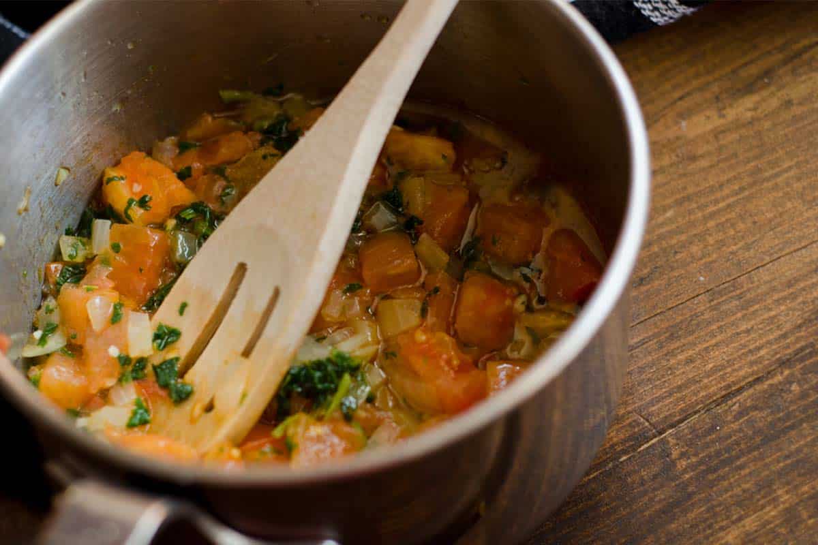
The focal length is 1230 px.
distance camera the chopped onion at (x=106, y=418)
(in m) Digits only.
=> 0.319
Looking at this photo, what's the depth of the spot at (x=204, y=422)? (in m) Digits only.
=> 0.312
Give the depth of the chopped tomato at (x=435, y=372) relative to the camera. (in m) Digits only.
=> 0.324
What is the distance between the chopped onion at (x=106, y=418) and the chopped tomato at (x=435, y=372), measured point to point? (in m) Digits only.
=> 0.086
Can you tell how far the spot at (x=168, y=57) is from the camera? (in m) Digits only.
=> 0.364
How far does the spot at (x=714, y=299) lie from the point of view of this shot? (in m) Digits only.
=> 0.356
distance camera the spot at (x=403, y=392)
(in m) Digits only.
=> 0.329
